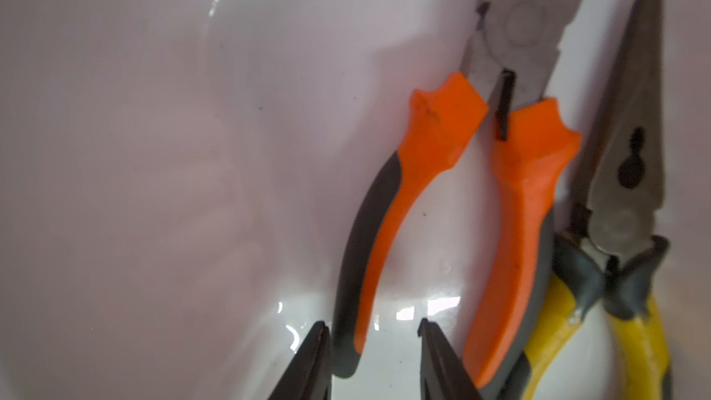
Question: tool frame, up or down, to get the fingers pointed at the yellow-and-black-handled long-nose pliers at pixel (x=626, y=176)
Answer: up

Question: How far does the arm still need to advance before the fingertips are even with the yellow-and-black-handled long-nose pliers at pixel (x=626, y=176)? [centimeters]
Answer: 1.5

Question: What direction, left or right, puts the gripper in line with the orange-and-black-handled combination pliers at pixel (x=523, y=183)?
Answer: right

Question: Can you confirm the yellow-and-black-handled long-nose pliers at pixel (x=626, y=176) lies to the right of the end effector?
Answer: Yep

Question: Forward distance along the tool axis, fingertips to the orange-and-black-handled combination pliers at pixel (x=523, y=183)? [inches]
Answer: 0.3

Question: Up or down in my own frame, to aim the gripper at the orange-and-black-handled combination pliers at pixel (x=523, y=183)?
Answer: up

